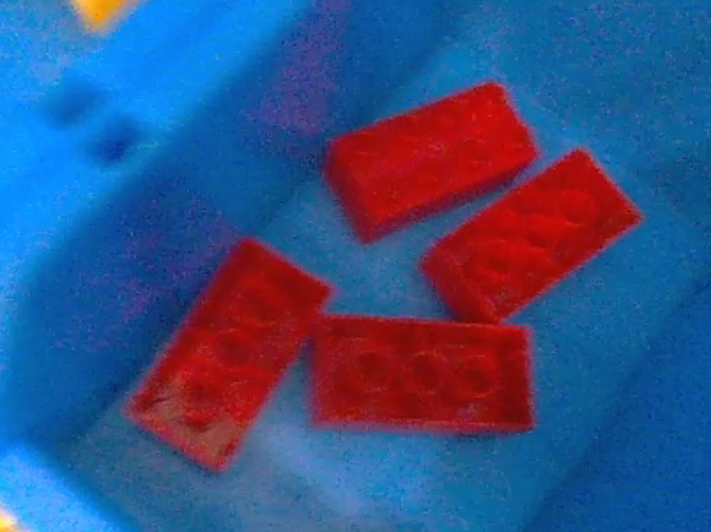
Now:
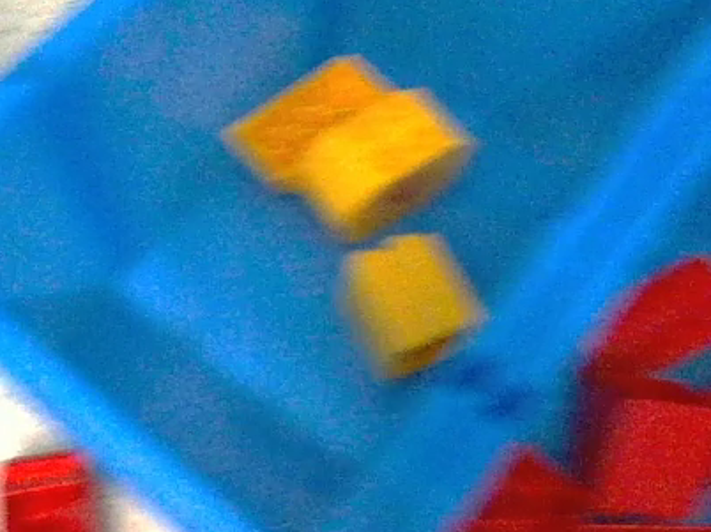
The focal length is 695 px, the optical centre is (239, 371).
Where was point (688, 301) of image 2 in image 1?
[472, 123]
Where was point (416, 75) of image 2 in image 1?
out of view
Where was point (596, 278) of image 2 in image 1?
[258, 2]
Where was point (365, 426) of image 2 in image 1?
hidden
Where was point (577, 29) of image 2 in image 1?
out of view
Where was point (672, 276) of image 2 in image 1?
[459, 95]
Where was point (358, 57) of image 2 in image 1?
out of view
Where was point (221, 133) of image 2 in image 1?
out of view
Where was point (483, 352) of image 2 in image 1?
[95, 81]
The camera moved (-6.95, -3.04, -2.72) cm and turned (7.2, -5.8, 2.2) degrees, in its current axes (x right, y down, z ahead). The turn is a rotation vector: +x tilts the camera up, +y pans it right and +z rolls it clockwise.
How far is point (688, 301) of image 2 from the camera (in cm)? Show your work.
Same point in image 1: (472, 123)
Lens distortion: small
With the camera's turn undone = (472, 123) rotated by (-7.2, 5.8, -2.2) degrees = (535, 200)
Shift in x = 535 − 688 = -153 px
Pixels from centre = 535 − 239 = 296 px
Depth = (focal length × move right − pixels from centre × move ahead) / shift = (695 × (-6.95) − 296 × (-2.72)) / (-153) = (-4830.25 − (-805.12)) / (-153) = -4025.13 / (-153) = 26.3 cm
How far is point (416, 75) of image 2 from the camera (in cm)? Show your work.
Same point in image 1: out of view, so can't triangulate
Depth by eye ≈ 30.9 cm
